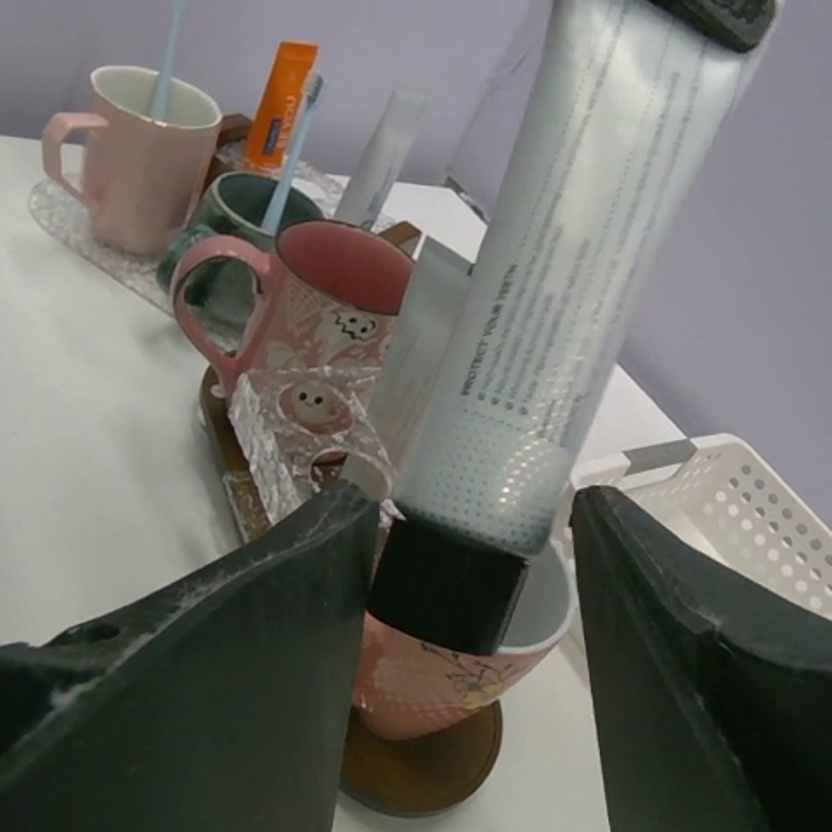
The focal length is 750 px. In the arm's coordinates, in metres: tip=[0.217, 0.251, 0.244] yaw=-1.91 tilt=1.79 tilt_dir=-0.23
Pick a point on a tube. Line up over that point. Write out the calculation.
Tube: at (645, 70)
Spot straight below the gripper: (472, 504)
Offset right in the picture ~ 0.001 m
Offset up in the picture ~ 0.049 m
Picture right, in the arm's axes = (cos(yaw), sin(yaw)) = (cos(-1.91), sin(-1.91)) = (-0.333, -0.943)
Picture up, in the arm's axes = (-sin(yaw), cos(yaw)) = (0.943, -0.333)
Move = offset right * picture right + offset up * picture up = 0.001 * (-0.333, -0.943) + 0.049 * (0.943, -0.333) = (0.046, -0.017) m
Goal = tip + move = (0.217, 0.251) + (0.046, -0.017) = (0.263, 0.234) m
Length of the move = sqrt(0.046**2 + (-0.017)**2) = 0.049 m
Lined up before the move (within 0.02 m)? 0.049 >= 0.02, so no
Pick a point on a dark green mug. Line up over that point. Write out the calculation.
Dark green mug: at (222, 293)
Spot straight below the gripper: (472, 504)
Offset right in the picture ~ -0.104 m
Offset up in the picture ~ 0.347 m
Picture right, in the arm's axes = (cos(yaw), sin(yaw)) = (cos(-1.91), sin(-1.91)) = (-0.333, -0.943)
Picture up, in the arm's axes = (-sin(yaw), cos(yaw)) = (0.943, -0.333)
Move = offset right * picture right + offset up * picture up = -0.104 * (-0.333, -0.943) + 0.347 * (0.943, -0.333) = (0.362, -0.017) m
Goal = tip + move = (0.217, 0.251) + (0.362, -0.017) = (0.579, 0.234) m
Length of the move = sqrt(0.362**2 + (-0.017)**2) = 0.362 m
Lined up before the move (within 0.02 m)? 0.362 >= 0.02, so no
